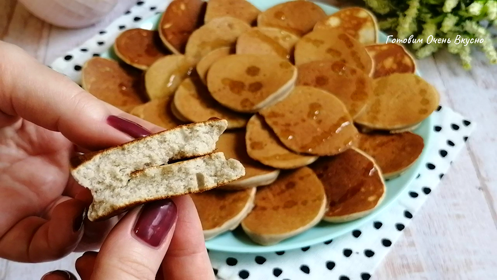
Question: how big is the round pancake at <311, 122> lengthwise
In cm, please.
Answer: 6.5 cm

